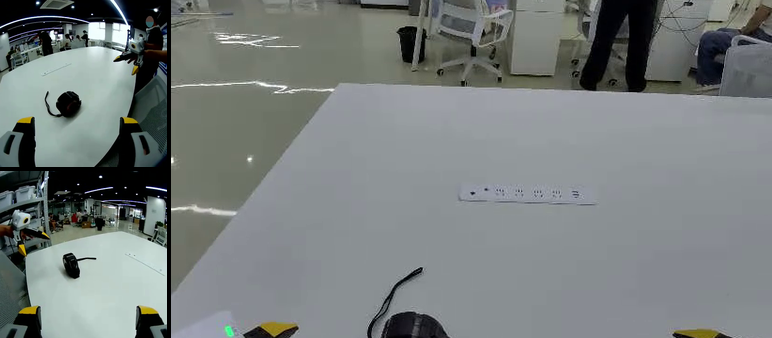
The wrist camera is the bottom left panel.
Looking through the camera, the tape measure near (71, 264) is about 14 inches away.
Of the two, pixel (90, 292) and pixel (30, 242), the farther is pixel (30, 242).
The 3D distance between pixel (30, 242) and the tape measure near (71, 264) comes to 37 inches.
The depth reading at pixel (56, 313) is 9 inches.
